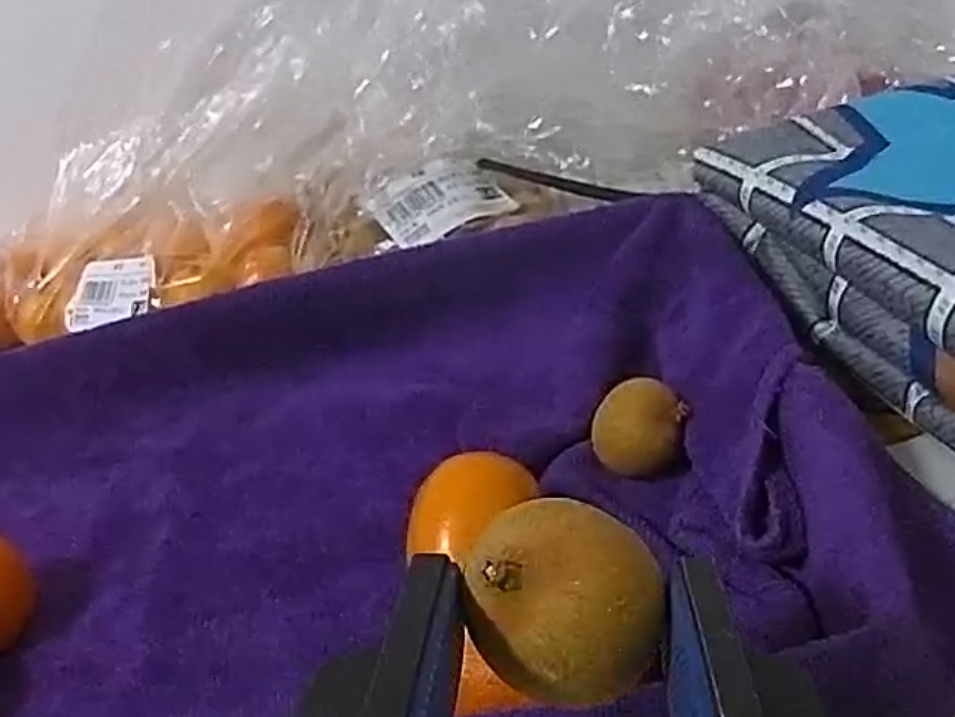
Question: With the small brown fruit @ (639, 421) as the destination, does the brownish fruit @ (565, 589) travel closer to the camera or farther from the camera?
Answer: farther

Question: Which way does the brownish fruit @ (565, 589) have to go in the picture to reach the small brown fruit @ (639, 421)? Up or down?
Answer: up

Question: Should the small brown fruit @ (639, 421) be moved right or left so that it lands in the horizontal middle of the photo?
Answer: left

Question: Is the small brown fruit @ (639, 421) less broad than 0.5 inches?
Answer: No

